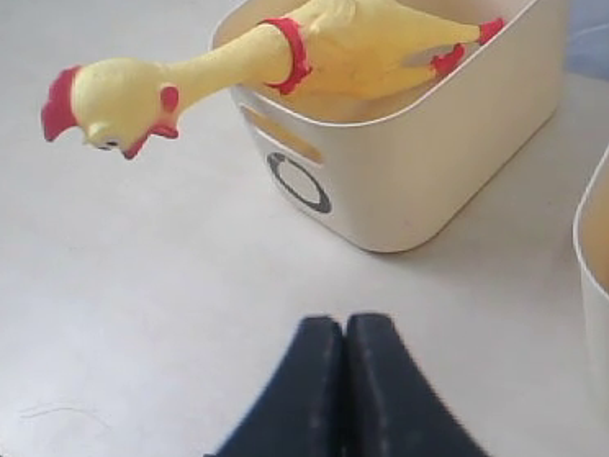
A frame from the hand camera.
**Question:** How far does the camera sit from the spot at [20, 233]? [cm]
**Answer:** 70

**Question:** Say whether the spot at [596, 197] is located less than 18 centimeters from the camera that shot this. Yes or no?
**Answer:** no

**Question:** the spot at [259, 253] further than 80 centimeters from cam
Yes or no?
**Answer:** no

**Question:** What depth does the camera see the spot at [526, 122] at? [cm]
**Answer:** 60

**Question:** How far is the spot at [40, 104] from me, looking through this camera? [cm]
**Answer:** 82

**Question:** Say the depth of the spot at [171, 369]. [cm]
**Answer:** 57

